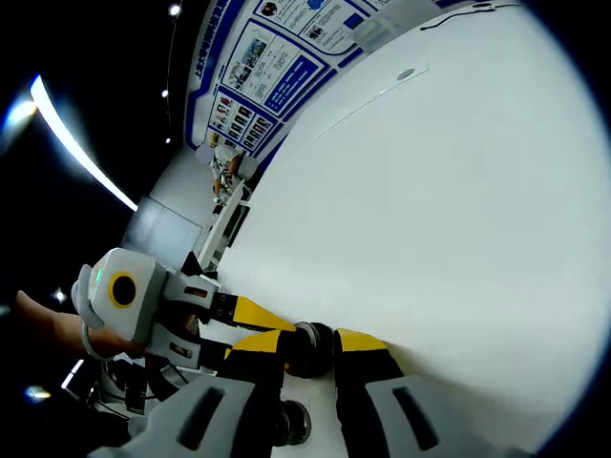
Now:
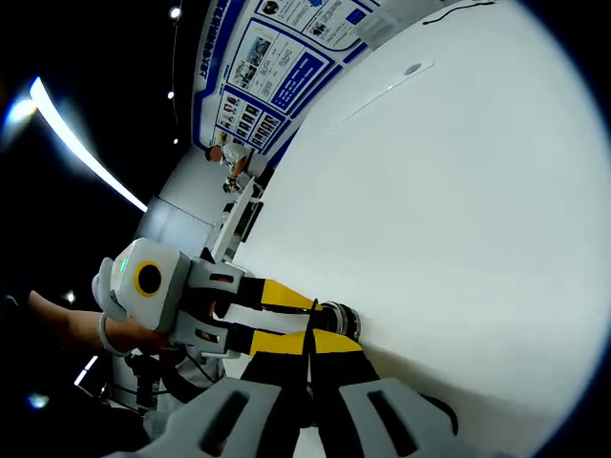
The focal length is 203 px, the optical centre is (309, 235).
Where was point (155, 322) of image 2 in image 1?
[130, 333]
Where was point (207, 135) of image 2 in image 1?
[199, 135]
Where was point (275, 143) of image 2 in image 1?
[266, 146]
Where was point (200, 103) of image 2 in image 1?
[194, 103]
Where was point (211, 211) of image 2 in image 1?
[201, 212]
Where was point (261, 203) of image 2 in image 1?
[248, 208]
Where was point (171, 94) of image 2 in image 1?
[165, 93]
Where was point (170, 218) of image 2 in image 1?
[160, 219]
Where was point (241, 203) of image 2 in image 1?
[230, 205]
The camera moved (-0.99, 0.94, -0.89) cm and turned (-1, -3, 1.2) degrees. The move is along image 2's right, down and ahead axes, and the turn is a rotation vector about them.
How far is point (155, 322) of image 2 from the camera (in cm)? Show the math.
Match in image 1: (130, 333)
Lens distortion: too large to triangulate
Estimated depth ≈ 11.4 cm
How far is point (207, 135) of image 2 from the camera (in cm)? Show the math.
Match in image 1: (199, 135)
Lens distortion: too large to triangulate
Estimated depth ≈ 331.4 cm
